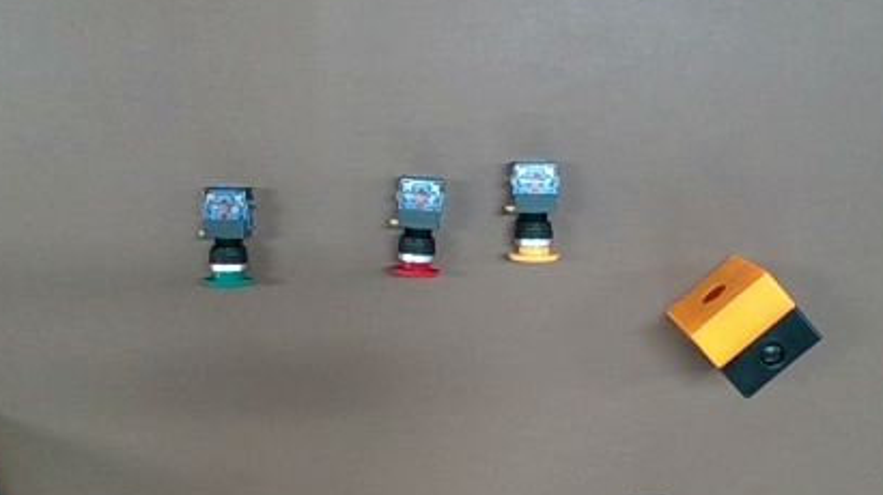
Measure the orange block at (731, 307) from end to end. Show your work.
True size ~ 7.0 cm
Edge pixels: (695, 338), (770, 275)
Apparent size = sqrt((770 - 695)**2 + (338 - 275)**2) = 98 px
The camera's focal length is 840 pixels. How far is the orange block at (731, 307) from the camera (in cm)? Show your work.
Distance from the camera = focal length * true size / apparent size = 840 * 7.0 / 98 = 60.0 cm
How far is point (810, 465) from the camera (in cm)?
68.7
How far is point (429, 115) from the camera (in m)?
0.657
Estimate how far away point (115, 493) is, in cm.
70.1
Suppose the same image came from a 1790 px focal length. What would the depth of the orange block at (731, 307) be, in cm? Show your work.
Distance from the camera = focal length * true size / apparent size = 1790 * 7.0 / 98 = 127.9 cm
